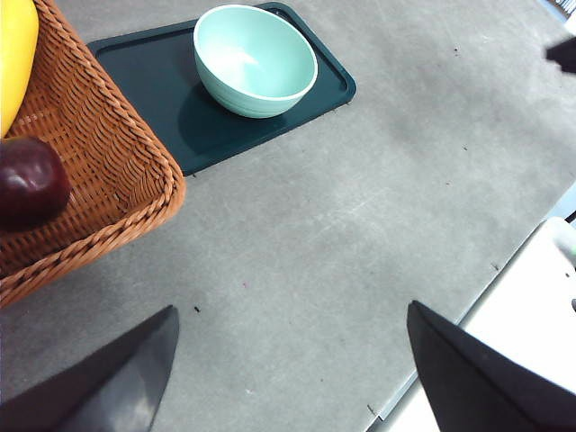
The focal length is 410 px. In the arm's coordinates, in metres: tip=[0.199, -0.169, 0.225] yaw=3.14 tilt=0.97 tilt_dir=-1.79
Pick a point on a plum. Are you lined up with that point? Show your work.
Plum: pixel (29, 183)
Where the gripper would land if it went straight down: (212, 413)
Offset right in the picture: about -0.134 m
Offset up in the picture: about 0.114 m
Picture right, in the arm's axes = (cos(yaw), sin(yaw)) = (cos(3.14), sin(3.14)) = (-1.000, 0.002)
Picture up, in the arm's axes = (-sin(yaw), cos(yaw)) = (-0.002, -1.000)
Move = offset right * picture right + offset up * picture up = -0.134 * (-1.000, 0.002) + 0.114 * (-0.002, -1.000) = (0.134, -0.114) m
Goal = tip + move = (0.199, -0.169) + (0.134, -0.114) = (0.333, -0.283) m
Length of the move = sqrt(0.134^2 + (-0.114)^2) = 0.176 m
Lined up (within 0.02 m)? 0.176 >= 0.02, so no
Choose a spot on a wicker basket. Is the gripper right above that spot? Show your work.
Wicker basket: pixel (116, 171)
Where the gripper would land if it went straight down: (212, 413)
Offset right in the picture: about -0.097 m
Offset up in the picture: about 0.165 m
Picture right, in the arm's axes = (cos(yaw), sin(yaw)) = (cos(3.14), sin(3.14)) = (-1.000, 0.002)
Picture up, in the arm's axes = (-sin(yaw), cos(yaw)) = (-0.002, -1.000)
Move = offset right * picture right + offset up * picture up = -0.097 * (-1.000, 0.002) + 0.165 * (-0.002, -1.000) = (0.097, -0.165) m
Goal = tip + move = (0.199, -0.169) + (0.097, -0.165) = (0.296, -0.334) m
Length of the move = sqrt(0.097^2 + (-0.165)^2) = 0.191 m
Lined up (within 0.02 m)? 0.191 >= 0.02, so no
